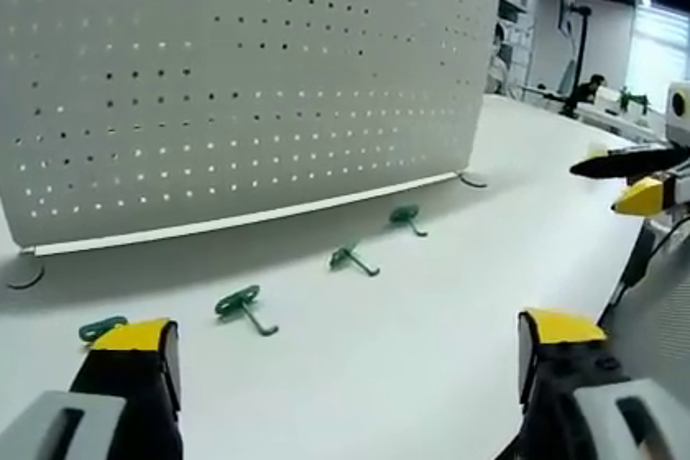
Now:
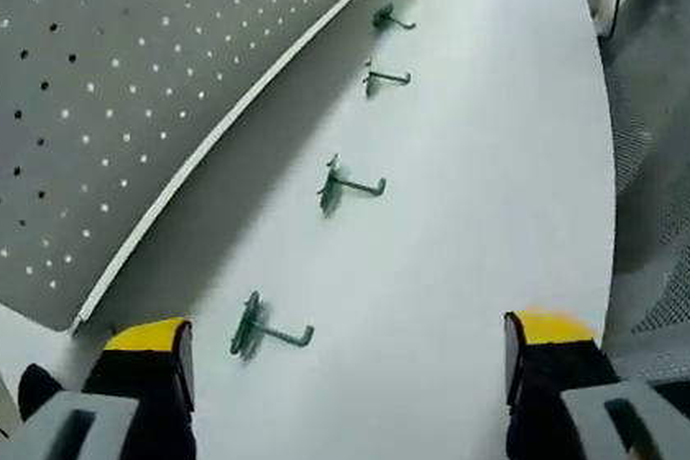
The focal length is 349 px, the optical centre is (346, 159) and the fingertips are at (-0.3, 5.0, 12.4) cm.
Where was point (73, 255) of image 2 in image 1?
[80, 209]
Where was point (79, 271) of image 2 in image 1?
[69, 224]
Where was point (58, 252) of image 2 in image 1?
[67, 200]
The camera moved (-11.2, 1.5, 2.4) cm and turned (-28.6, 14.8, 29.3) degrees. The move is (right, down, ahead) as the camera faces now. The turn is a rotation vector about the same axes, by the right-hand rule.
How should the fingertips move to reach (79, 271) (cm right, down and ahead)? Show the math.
Same point in image 1: (69, 224)
Lens distortion: too large to triangulate
Depth ≈ 20.2 cm
Right of the camera ≈ -20.9 cm
Down from the camera ≈ 8.8 cm
From the fingertips = (right, down, depth) − fingertips = (-20.9, 8.8, 20.2) − (-0.3, 5.0, 12.4) = (-20.6, 3.8, 7.8) cm
If I closed now, would that point be between the fingertips? no
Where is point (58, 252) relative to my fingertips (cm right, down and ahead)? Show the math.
Same point in image 1: (67, 200)
Lens distortion: too large to triangulate
Depth ≈ 18.2 cm
Right of the camera ≈ -21.1 cm
Down from the camera ≈ 6.8 cm
From the fingertips = (right, down, depth) − fingertips = (-21.1, 6.8, 18.2) − (-0.3, 5.0, 12.4) = (-20.8, 1.8, 5.8) cm
If I closed now, would that point be between the fingertips? no
